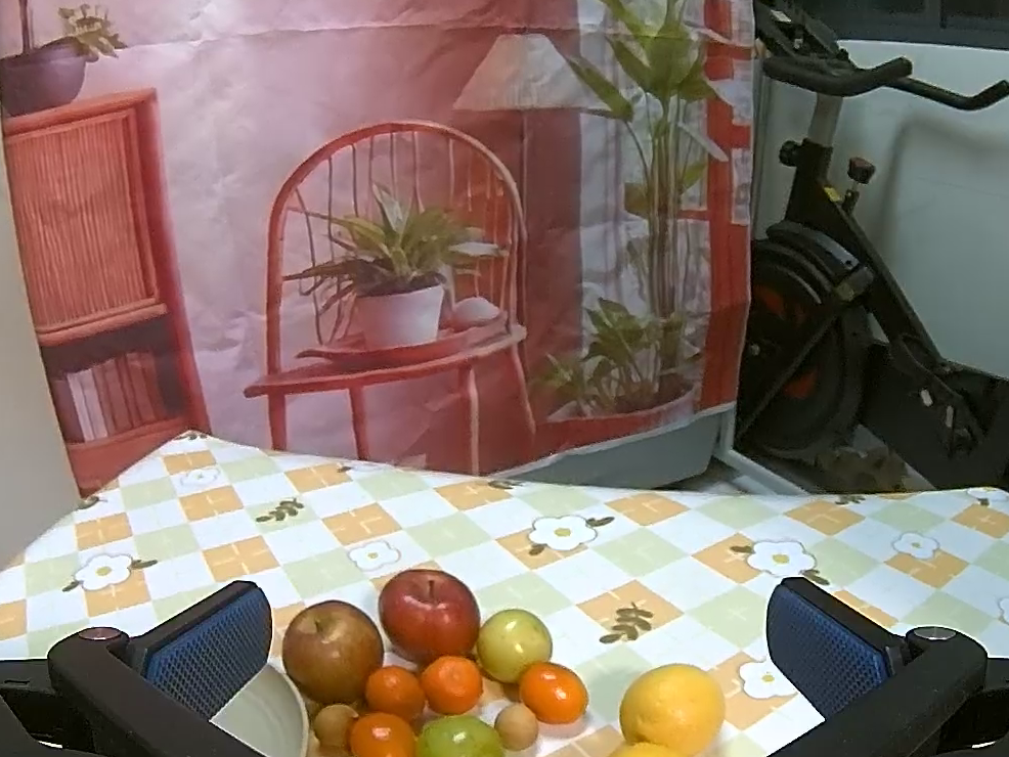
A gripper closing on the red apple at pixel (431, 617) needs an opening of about 63 mm.
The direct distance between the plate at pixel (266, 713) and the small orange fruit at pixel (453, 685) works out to 126 mm.
